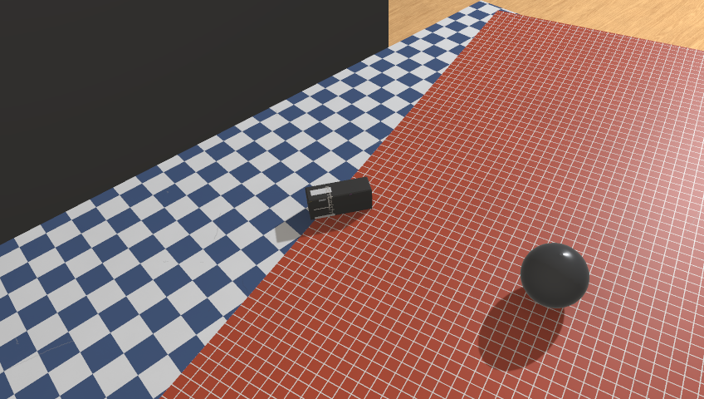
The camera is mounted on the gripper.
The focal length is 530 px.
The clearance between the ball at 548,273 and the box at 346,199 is 12.6 centimeters.
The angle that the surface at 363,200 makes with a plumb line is 0°.
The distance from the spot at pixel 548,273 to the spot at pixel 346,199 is 16.1 centimeters.
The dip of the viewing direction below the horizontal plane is 44°.
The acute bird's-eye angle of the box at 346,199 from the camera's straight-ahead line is 81°.
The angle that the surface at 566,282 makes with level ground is 49°.
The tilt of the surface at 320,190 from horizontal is 0°.
